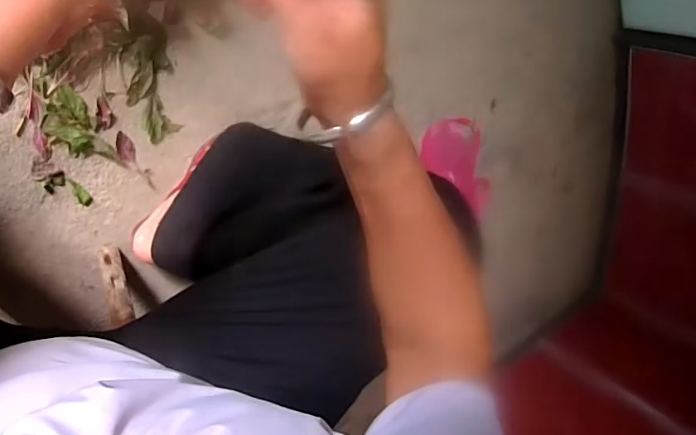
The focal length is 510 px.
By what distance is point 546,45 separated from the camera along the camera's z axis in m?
1.117

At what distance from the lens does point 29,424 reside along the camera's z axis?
0.661ft

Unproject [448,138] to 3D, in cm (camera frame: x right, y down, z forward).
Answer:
(19.4, -14.3, 94.4)

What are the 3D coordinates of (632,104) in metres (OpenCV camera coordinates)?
(0.944, -0.328, 1.420)

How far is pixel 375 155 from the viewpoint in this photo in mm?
278

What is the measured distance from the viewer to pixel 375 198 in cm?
30.4

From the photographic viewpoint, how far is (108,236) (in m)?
0.636

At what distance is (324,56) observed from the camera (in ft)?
0.789

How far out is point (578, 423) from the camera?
1.041 meters

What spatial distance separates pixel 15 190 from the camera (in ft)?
1.773

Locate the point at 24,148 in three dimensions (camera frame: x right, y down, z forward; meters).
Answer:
(-0.393, -0.087, 0.531)

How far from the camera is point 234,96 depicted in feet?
2.302
